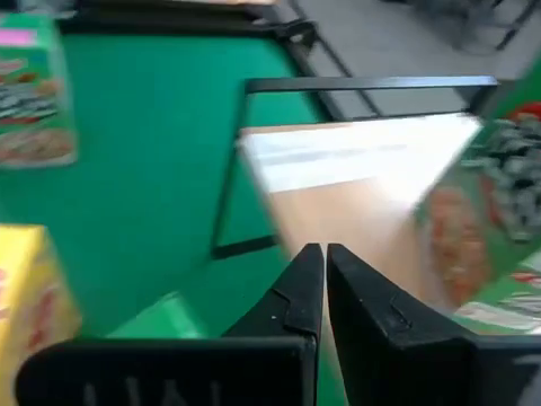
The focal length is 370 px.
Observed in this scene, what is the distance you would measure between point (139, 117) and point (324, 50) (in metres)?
2.19

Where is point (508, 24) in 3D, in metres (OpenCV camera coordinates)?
(2.133, -1.598, 3.085)

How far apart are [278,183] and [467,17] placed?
383.5 cm

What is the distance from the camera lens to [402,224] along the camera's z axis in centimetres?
19.9

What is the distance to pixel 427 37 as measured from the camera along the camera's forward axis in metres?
2.88

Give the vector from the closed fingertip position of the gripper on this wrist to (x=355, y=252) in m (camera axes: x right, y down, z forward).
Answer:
(0.024, 0.007, 0.073)

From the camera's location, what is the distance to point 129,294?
0.29m

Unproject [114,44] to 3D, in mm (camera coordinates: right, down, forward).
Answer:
(-199, -203, 479)

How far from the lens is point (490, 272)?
0.13 meters

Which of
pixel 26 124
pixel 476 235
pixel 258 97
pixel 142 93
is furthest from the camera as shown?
pixel 258 97

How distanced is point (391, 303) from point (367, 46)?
277.9cm

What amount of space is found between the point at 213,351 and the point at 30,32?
1.017ft

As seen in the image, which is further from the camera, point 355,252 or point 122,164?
point 122,164

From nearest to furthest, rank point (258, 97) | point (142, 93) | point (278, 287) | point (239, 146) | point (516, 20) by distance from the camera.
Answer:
point (278, 287), point (239, 146), point (142, 93), point (258, 97), point (516, 20)

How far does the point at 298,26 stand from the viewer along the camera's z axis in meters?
0.56

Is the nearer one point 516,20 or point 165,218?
point 165,218

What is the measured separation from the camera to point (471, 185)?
0.15 meters

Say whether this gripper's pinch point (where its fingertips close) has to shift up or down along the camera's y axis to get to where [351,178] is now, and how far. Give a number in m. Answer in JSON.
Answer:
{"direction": "up", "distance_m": 0.032}

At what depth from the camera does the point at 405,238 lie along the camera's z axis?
0.19 metres

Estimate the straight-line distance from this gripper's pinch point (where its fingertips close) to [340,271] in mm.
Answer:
25

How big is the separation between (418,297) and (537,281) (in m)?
0.06

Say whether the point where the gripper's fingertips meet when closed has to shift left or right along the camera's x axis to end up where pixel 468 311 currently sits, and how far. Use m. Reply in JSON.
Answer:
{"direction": "right", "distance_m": 0.063}

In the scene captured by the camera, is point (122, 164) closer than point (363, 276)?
No

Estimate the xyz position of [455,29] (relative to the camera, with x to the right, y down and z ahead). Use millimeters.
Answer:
(1671, -1558, 3149)

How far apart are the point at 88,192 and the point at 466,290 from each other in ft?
1.03

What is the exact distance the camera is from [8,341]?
0.518ft

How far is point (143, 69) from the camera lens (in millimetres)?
463
